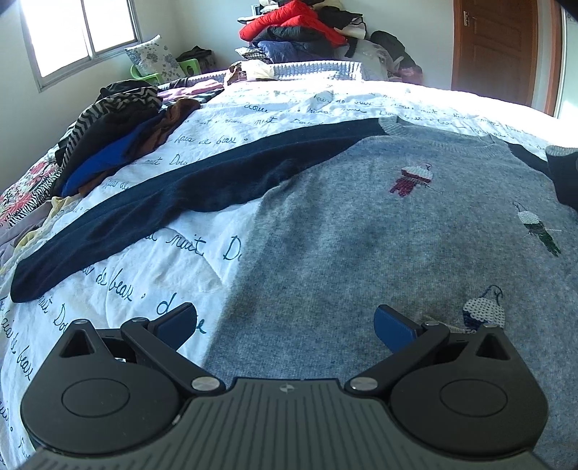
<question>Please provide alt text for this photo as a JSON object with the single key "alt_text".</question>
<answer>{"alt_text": "A grey garment with dark sleeves lies spread on a patterned white bed covering, with black gripper fingers in the foreground and piles of clothes behind."}</answer>
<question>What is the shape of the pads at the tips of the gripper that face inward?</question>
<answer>The pads appear roughly rectangular with rounded edges.</answer>
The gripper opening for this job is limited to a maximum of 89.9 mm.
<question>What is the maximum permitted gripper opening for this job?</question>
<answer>89.9 mm</answer>
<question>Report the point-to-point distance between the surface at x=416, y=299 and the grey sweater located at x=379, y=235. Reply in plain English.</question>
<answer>approx 65 millimeters</answer>
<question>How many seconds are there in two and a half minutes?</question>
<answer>There are 150 seconds in two and a half minutes.</answer>
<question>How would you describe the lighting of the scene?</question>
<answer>The scene is brightly lit, with strong light visible through the window at the upper left.</answer>
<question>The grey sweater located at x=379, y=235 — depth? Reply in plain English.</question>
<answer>Looks like 207 millimeters.</answer>
